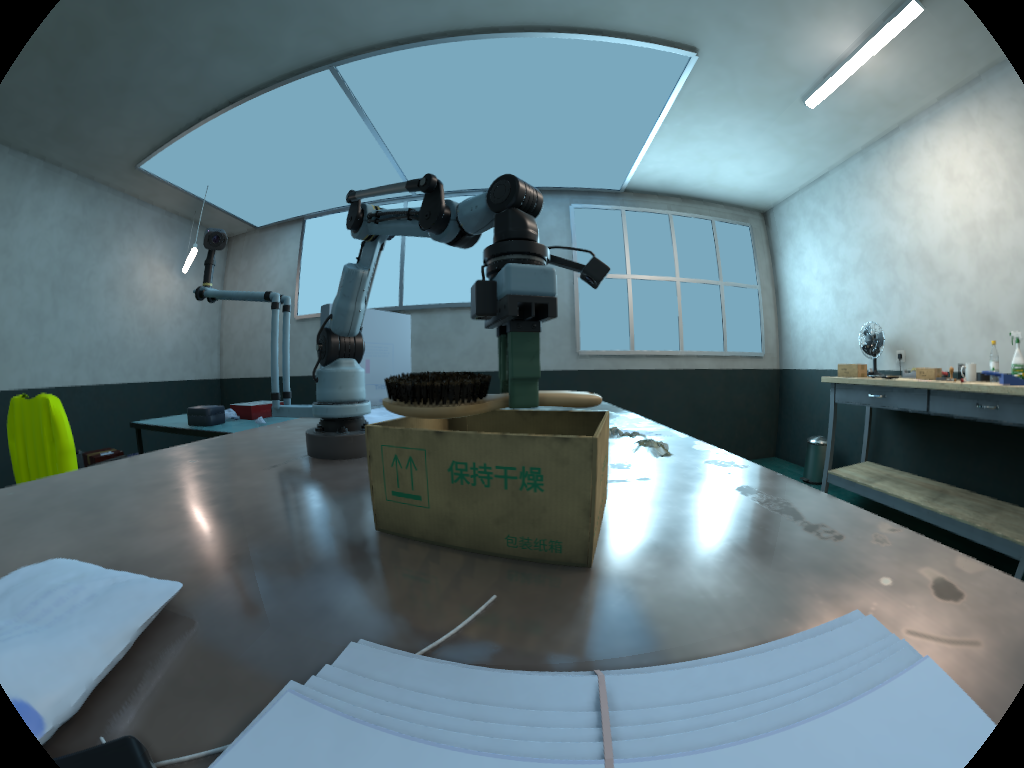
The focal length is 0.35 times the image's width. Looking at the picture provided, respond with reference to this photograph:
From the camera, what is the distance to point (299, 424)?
1.00 meters

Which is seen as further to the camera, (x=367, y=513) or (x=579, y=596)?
(x=367, y=513)

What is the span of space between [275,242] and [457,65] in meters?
2.92

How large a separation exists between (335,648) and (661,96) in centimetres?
265.5

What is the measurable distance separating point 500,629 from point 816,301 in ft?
12.10

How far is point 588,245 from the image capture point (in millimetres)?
3066

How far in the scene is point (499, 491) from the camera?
0.27m

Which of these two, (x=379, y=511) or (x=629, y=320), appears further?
(x=629, y=320)

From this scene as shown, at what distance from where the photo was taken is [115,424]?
1.73m

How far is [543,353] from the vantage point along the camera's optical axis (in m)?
3.13

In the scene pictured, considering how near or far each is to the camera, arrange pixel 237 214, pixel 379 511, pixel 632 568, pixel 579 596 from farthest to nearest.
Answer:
pixel 237 214
pixel 379 511
pixel 632 568
pixel 579 596

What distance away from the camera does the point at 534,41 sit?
1.25 meters

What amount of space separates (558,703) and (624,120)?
2.77 metres

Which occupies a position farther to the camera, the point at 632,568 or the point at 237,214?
the point at 237,214

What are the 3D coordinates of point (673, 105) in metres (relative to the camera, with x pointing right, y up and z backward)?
(1.060, 1.828, -1.677)

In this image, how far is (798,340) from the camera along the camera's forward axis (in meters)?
2.71

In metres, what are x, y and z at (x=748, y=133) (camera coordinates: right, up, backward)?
(1.739, 1.842, -1.762)

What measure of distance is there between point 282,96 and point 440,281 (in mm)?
2090

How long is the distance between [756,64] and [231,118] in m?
3.25

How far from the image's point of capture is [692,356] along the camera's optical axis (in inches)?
121.53

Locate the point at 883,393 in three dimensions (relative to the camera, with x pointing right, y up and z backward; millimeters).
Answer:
(2184, -56, -1286)

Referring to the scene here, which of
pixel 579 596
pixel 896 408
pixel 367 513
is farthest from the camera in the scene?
pixel 896 408

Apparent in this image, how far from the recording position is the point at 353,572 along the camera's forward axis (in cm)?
23.8
